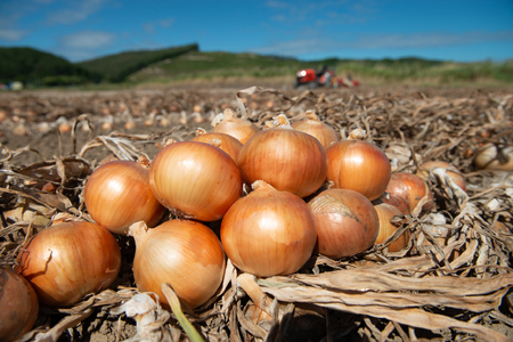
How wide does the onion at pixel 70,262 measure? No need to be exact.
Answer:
8 centimeters.
